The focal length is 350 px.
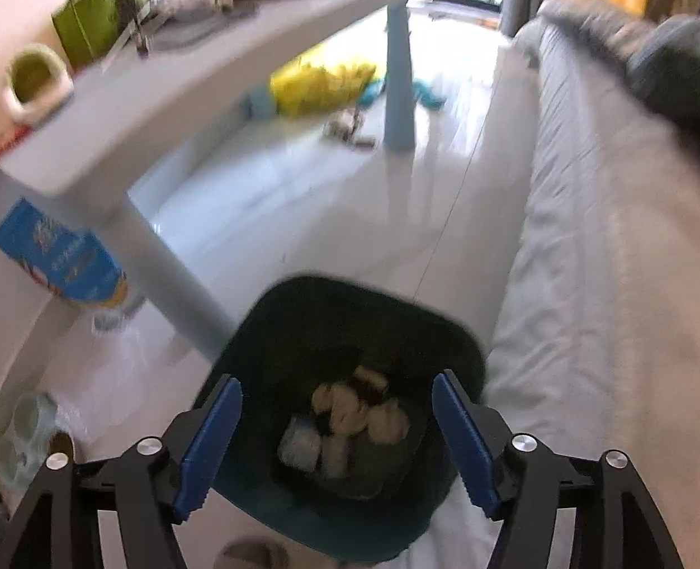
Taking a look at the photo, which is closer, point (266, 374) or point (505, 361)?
point (505, 361)

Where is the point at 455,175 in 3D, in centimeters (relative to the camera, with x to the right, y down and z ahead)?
(25.9, -26.5, 78.1)

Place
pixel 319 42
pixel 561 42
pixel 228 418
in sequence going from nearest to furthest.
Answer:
pixel 228 418 → pixel 319 42 → pixel 561 42

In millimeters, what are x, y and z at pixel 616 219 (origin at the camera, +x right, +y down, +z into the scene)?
(173, -42, 170)

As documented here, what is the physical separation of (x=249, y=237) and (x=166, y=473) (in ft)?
2.32

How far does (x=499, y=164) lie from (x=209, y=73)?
767 mm

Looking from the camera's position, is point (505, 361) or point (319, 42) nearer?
point (505, 361)

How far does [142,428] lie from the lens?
1.688ft

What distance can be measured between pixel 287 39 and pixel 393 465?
56.9 cm

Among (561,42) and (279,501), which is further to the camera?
(561,42)

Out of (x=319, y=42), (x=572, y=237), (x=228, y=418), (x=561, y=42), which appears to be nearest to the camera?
(x=228, y=418)

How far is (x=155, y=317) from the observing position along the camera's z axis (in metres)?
0.64

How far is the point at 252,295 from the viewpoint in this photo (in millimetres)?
652

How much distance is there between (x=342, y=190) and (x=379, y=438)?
1.785ft

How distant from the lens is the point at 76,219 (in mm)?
196

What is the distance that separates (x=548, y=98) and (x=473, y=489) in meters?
0.70

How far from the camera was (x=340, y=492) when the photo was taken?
0.44m

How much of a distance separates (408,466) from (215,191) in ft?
2.51

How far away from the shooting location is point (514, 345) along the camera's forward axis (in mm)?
249

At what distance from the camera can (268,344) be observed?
0.35 metres

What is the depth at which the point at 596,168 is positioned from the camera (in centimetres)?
21.8

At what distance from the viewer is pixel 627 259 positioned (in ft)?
0.49

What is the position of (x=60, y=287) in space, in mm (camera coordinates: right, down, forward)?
(-564, 4, 494)
